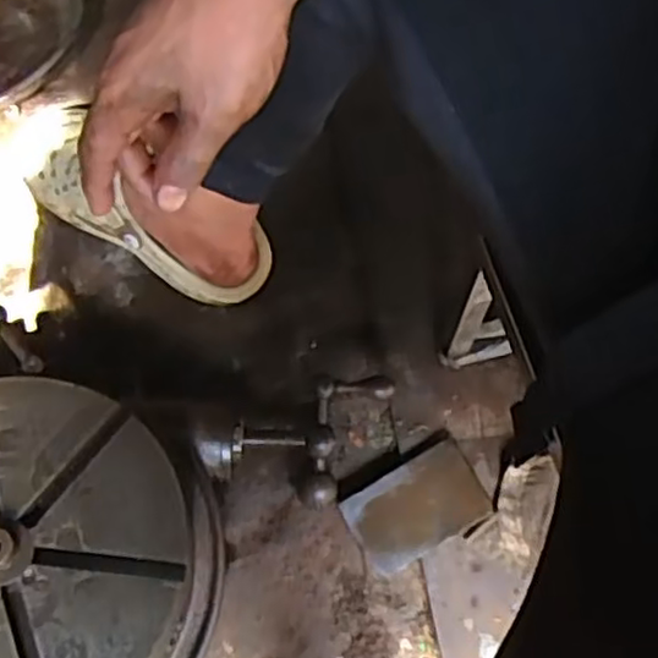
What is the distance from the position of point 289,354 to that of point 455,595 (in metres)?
0.253

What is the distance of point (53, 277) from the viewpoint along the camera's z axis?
774 mm

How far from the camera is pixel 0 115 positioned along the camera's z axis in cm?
84.2

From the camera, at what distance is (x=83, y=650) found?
20.48 inches

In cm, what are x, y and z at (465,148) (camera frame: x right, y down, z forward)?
(6.6, -8.7, 38.5)

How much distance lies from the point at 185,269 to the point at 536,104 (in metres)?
0.411

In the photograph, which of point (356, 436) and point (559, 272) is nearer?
point (559, 272)

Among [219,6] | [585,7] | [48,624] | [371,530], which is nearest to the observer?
[219,6]

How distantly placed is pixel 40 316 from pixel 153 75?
0.477m

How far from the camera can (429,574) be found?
669mm

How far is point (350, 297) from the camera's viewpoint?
29.77 inches

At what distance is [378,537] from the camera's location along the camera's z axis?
67.0 centimetres

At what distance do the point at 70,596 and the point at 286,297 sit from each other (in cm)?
33.7

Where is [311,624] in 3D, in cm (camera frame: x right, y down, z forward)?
(-1.5, 23.9, 65.4)

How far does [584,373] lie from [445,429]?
0.376 m

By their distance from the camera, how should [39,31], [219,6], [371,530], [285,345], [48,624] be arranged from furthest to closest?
1. [39,31]
2. [285,345]
3. [371,530]
4. [48,624]
5. [219,6]

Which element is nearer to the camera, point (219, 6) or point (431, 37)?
point (219, 6)

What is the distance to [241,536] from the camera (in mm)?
682

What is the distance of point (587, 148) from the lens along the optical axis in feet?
1.183

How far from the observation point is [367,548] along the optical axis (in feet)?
2.192

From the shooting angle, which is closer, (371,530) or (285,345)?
(371,530)

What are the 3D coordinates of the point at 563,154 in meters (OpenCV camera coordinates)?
(0.106, -0.079, 0.363)

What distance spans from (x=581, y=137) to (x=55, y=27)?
2.363 ft
